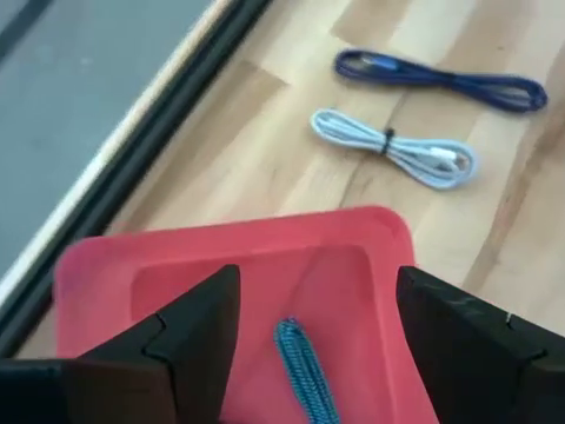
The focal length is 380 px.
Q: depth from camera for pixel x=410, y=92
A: Depth: 28 cm.
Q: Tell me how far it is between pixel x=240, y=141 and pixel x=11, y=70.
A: Around 141 cm, point to point.
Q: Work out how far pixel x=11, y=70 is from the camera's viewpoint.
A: Roughly 129 cm from the viewpoint.
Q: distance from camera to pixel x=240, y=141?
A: Approximately 28 cm.
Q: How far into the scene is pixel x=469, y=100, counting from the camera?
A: 28 cm.
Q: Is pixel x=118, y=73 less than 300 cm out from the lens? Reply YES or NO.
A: YES.
